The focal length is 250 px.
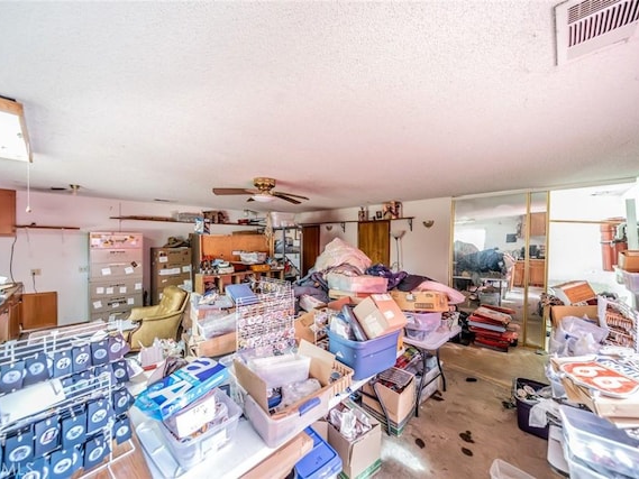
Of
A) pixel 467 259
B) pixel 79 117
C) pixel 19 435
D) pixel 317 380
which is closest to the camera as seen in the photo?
pixel 19 435

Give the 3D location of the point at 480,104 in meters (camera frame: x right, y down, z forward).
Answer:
(0.84, -0.71, 1.32)

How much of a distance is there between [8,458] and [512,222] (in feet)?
15.8

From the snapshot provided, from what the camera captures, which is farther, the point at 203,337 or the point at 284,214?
the point at 284,214

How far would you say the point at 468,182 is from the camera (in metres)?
3.10

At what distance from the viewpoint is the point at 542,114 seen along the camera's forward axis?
4.70 ft

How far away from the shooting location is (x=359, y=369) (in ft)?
4.41

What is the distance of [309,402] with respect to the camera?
3.32 feet

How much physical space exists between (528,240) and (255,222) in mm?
5108

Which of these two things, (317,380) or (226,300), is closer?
(317,380)

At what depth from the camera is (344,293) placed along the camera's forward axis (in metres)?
2.48

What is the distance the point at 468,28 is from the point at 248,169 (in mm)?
2031

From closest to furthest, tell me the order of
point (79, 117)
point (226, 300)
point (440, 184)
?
1. point (79, 117)
2. point (226, 300)
3. point (440, 184)

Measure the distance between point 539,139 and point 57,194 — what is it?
6.22 meters

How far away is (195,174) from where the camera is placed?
267 centimetres

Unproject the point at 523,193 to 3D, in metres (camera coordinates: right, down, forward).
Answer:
(2.89, -0.66, 3.59)

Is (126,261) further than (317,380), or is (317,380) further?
(126,261)

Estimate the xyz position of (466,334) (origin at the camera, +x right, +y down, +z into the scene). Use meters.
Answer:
(2.19, 1.43, 3.77)

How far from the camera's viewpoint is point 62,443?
2.28 ft

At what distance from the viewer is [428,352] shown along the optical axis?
2.67 meters

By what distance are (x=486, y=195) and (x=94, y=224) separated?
21.6 ft

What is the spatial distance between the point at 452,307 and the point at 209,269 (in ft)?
10.7

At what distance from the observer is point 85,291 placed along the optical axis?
414cm
